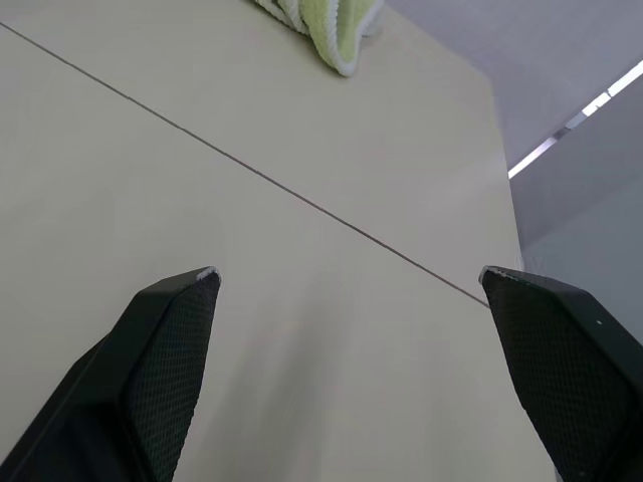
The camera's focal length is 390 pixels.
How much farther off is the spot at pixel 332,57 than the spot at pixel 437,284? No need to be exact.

0.07 meters

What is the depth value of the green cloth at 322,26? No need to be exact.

0.31 meters

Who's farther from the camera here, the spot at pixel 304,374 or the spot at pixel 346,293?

the spot at pixel 346,293

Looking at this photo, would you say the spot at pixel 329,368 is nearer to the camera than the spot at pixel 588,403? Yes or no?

no

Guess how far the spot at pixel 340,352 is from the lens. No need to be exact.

0.18 meters

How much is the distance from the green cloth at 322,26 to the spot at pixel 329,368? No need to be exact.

0.27 meters

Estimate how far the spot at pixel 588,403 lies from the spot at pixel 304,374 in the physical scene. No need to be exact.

0.12 meters

